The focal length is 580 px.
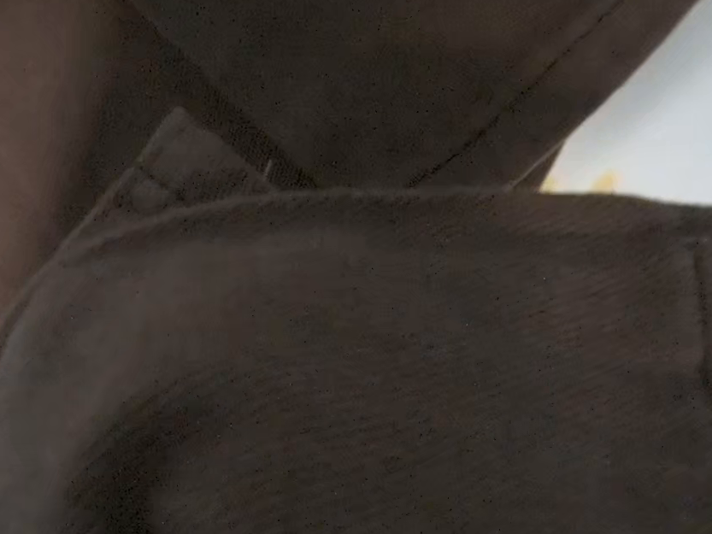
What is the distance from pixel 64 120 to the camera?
17.1 cm

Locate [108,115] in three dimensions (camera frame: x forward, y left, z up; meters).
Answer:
(0.168, 0.072, 0.040)

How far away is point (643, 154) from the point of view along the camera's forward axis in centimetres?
14.9

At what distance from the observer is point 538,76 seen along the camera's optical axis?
147 millimetres

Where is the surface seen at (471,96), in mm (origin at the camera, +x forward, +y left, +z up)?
(150, -27, 36)

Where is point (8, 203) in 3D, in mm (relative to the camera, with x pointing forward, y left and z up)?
(180, 112, 19)

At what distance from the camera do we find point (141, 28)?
161 millimetres

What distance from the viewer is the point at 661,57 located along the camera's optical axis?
0.476 feet

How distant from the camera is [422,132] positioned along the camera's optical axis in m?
0.153

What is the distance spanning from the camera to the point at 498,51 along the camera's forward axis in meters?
0.147

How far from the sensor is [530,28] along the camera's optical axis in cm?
14.6

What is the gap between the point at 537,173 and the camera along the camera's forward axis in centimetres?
15.3
